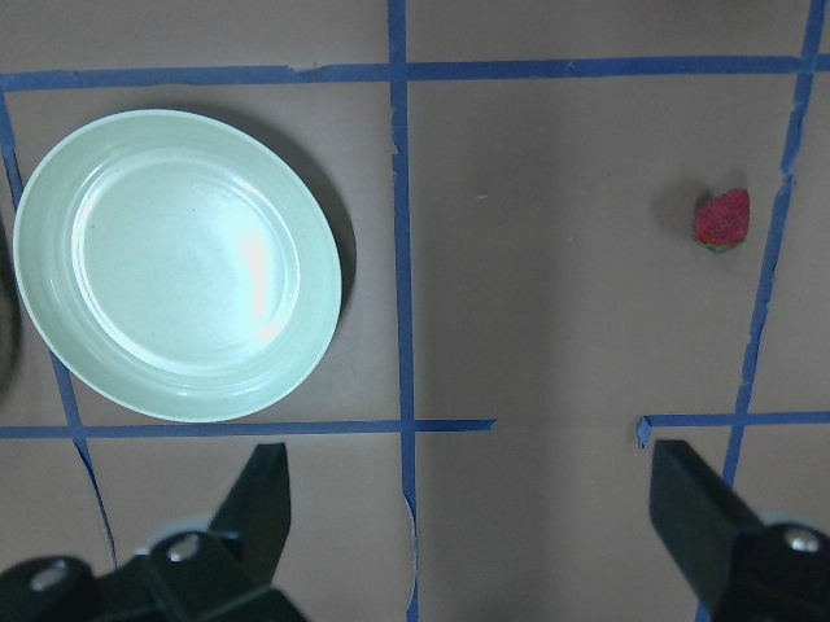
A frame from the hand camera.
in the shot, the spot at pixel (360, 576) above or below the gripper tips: Below.
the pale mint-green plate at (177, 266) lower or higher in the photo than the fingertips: Higher.
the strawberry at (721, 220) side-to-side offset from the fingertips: 15.8 cm right.
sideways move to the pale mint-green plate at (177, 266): 17.5 cm left.
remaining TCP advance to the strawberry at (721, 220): 21.5 cm.
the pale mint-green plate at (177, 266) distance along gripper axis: 23.3 cm.
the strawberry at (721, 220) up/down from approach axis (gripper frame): 4.8 cm up.
